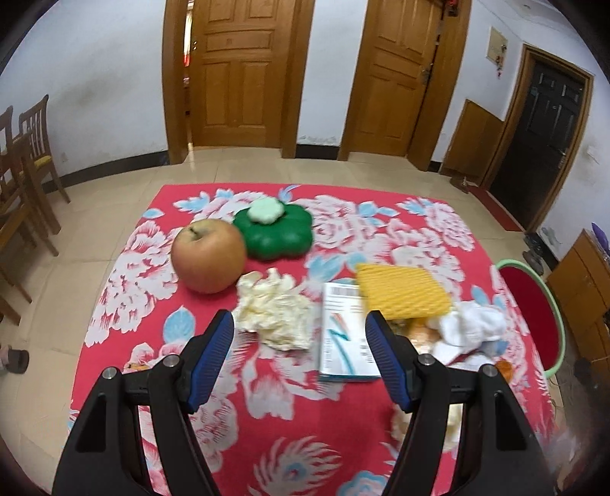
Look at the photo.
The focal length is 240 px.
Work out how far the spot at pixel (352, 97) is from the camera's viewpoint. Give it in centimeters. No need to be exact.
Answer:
about 143 centimeters
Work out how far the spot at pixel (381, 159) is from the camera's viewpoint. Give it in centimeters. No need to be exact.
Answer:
about 201 centimeters
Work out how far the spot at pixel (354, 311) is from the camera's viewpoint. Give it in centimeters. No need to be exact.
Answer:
about 20 centimeters
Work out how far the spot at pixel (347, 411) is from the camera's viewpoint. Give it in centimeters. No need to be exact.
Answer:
about 15 centimeters
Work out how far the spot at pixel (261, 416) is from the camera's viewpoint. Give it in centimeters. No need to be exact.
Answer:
about 14 centimeters
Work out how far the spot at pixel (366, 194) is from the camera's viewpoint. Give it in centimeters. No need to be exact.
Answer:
about 38 centimeters
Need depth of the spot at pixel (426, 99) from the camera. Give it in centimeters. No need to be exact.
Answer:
about 166 centimeters
